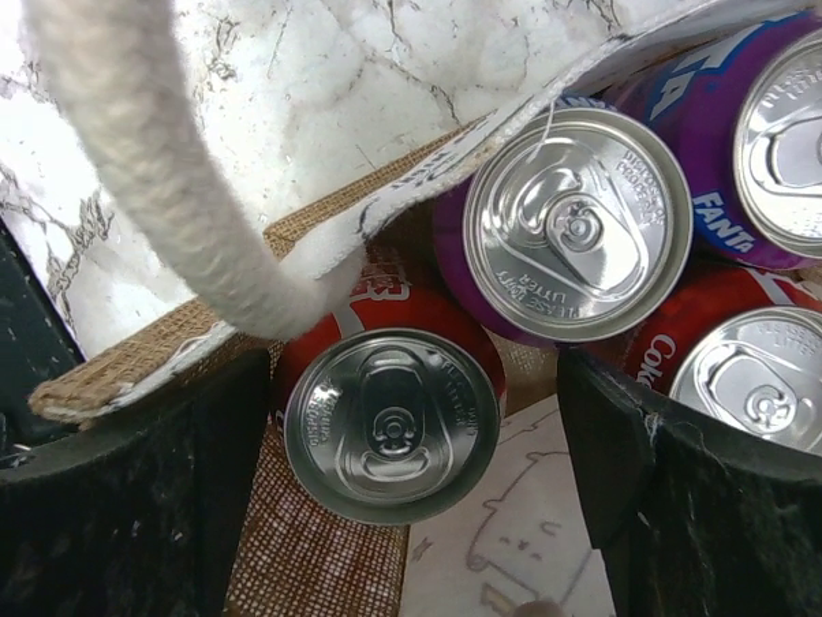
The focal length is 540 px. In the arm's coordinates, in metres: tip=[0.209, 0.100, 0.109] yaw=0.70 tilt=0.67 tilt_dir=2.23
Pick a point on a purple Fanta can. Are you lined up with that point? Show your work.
Purple Fanta can: pixel (563, 242)
Spot straight below the gripper: (414, 357)
Error right in the image ≈ 0.035 m
Error up in the image ≈ 0.035 m
Image right, in the arm's axes = (cos(yaw), sin(yaw)) = (cos(0.70), sin(0.70)) = (0.765, 0.644)
Image up, in the arm's axes = (-sin(yaw), cos(yaw)) = (-0.644, 0.765)
Move = error right × image right + error up × image up = 0.035 × (0.765, 0.644) + 0.035 × (-0.644, 0.765) = (0.004, 0.049) m
Goal = tip + move = (0.209, 0.100) + (0.004, 0.049) = (0.213, 0.149) m
Distance to move = √(0.004² + 0.049²) = 0.049 m
Lined up (within 0.02 m)? 0.049 ≥ 0.02, so no
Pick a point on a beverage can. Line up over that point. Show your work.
Beverage can: pixel (389, 392)
Spot straight below the gripper: (414, 357)
Error right in the image ≈ -0.006 m
Error up in the image ≈ -0.001 m
Image right, in the arm's axes = (cos(yaw), sin(yaw)) = (cos(0.70), sin(0.70)) = (0.765, 0.644)
Image up, in the arm's axes = (-sin(yaw), cos(yaw)) = (-0.644, 0.765)
Move = error right × image right + error up × image up = -0.006 × (0.765, 0.644) + (-0.001) × (-0.644, 0.765) = (-0.004, -0.005) m
Goal = tip + move = (0.209, 0.100) + (-0.004, -0.005) = (0.205, 0.095) m
Distance to move = √((-0.004)² + (-0.005)²) = 0.006 m
Lined up already (within 0.02 m)? 0.006 < 0.02, so yes
